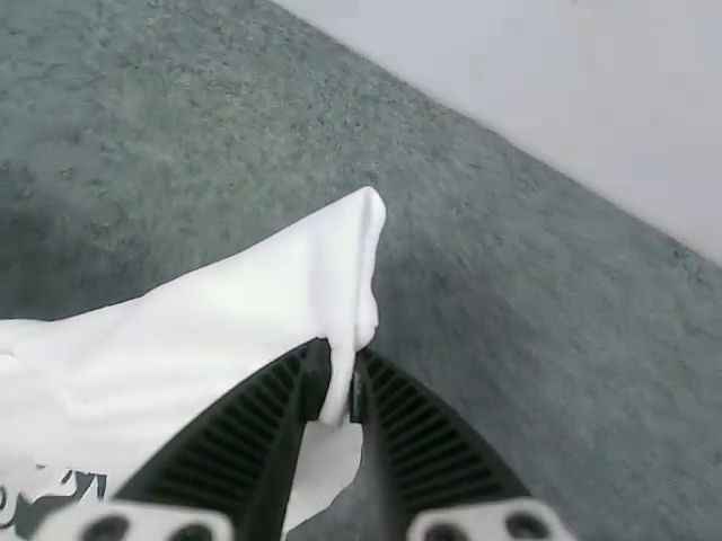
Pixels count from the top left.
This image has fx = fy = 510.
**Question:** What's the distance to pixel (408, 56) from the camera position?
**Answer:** 40.6 centimeters from the camera.

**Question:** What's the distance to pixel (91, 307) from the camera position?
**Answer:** 30.4 centimeters from the camera.

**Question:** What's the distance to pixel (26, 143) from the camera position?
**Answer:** 31.9 centimeters from the camera.

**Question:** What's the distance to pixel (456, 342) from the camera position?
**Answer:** 37.4 centimeters from the camera.

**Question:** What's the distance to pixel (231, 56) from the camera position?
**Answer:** 37.9 centimeters from the camera.

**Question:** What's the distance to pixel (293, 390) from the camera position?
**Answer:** 11.1 centimeters from the camera.

